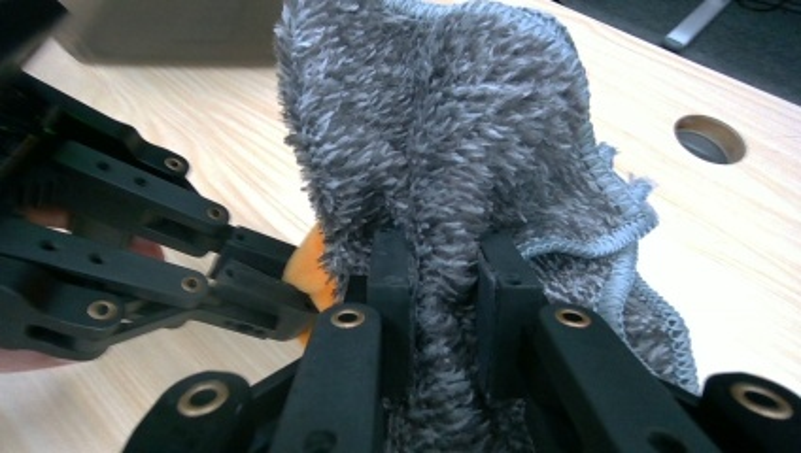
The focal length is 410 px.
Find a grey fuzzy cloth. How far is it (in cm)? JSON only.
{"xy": [435, 95], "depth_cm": 9.0}
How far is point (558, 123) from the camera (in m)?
0.090
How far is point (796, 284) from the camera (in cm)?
24.0
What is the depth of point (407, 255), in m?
0.085
